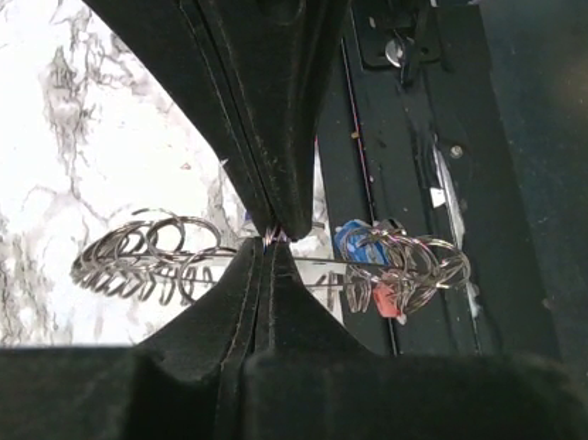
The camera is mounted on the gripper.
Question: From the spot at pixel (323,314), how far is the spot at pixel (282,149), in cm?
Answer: 4.7 centimetres

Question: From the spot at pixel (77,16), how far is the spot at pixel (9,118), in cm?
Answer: 10.6 centimetres

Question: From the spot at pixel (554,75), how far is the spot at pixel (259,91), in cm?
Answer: 45.0 centimetres

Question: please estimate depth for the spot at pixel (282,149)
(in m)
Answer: 0.127 metres

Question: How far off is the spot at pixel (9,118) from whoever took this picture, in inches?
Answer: 17.5 inches

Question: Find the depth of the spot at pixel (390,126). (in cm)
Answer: 46.5 centimetres

